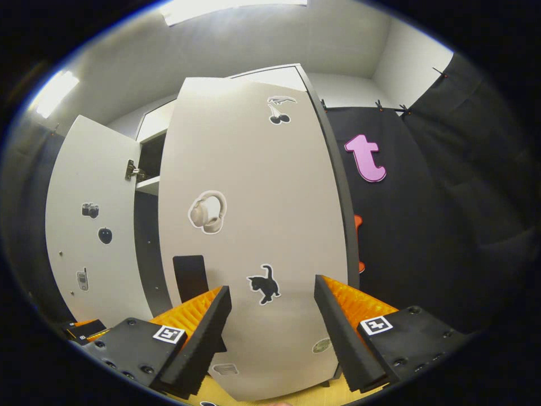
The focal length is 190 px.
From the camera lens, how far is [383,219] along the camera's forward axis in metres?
0.72

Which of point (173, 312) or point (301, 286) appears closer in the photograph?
point (173, 312)

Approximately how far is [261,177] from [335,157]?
13.9 centimetres

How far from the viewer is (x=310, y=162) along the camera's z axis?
0.29 meters

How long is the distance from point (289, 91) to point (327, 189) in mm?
259

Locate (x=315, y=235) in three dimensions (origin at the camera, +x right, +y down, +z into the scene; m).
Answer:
(0.068, 0.056, 0.259)

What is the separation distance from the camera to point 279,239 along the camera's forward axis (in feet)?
0.82

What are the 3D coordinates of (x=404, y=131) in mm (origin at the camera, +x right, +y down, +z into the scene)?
(797, -485, 774)

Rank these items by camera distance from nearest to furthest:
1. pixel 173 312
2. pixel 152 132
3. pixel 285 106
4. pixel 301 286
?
pixel 173 312 → pixel 301 286 → pixel 285 106 → pixel 152 132

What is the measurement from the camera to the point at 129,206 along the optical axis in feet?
1.22

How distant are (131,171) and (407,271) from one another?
1182 mm

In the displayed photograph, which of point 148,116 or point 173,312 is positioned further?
point 148,116

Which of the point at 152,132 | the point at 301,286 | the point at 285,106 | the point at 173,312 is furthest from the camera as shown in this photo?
the point at 152,132

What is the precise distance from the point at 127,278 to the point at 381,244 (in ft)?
3.15

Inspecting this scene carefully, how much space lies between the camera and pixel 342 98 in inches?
54.84

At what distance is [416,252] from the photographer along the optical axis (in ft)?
2.08

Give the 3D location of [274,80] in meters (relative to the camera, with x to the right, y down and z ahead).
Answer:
(0.012, -0.361, 0.367)

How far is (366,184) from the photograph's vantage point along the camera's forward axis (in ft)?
2.54

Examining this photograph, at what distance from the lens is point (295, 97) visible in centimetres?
32.0

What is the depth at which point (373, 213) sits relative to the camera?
0.74m

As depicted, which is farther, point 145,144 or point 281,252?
point 145,144

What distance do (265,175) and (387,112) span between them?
3.713ft
